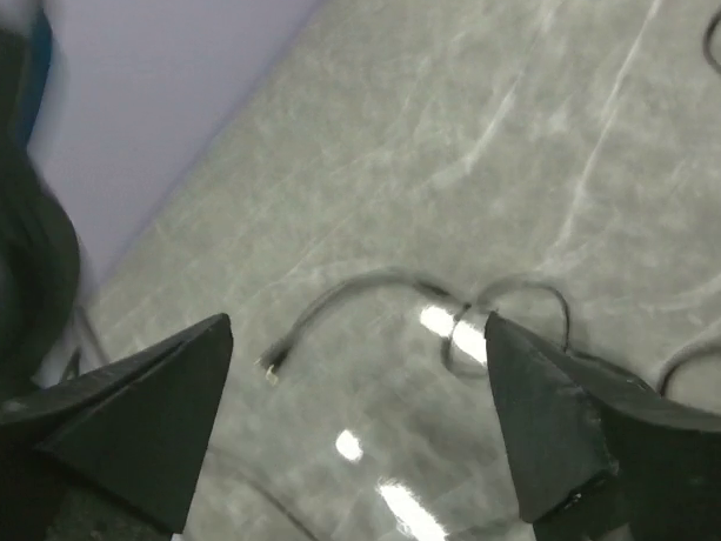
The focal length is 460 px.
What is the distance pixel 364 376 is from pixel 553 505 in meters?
0.324

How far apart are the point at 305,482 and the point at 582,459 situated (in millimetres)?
359

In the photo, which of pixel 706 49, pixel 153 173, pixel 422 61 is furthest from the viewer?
pixel 153 173

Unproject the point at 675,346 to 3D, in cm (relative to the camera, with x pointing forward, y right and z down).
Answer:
(29.3, 20.6, 4.9)

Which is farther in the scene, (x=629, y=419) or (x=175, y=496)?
(x=175, y=496)

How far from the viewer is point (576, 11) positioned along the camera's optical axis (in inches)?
18.66

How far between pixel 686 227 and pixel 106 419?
14.65 inches

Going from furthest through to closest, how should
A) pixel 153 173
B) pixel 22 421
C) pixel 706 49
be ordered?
pixel 153 173
pixel 706 49
pixel 22 421

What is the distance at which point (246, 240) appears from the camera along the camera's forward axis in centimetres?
59.9

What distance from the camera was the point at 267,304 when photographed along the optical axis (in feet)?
1.716

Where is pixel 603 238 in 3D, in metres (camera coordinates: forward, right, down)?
(0.351, 0.189, -0.025)

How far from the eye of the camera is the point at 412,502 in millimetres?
339

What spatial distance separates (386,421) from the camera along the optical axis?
0.379m

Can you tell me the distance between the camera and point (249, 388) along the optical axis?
0.479 meters

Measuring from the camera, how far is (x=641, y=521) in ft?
0.210

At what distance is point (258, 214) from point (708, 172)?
48.1cm

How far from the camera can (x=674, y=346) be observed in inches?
11.56

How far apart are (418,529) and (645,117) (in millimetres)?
375

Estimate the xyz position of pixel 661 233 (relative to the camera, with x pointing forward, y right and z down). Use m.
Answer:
(0.330, 0.221, -0.027)

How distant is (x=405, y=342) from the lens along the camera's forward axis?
404mm

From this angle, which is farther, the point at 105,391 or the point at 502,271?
the point at 502,271

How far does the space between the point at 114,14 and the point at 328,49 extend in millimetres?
298

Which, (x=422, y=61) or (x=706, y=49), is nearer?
(x=706, y=49)
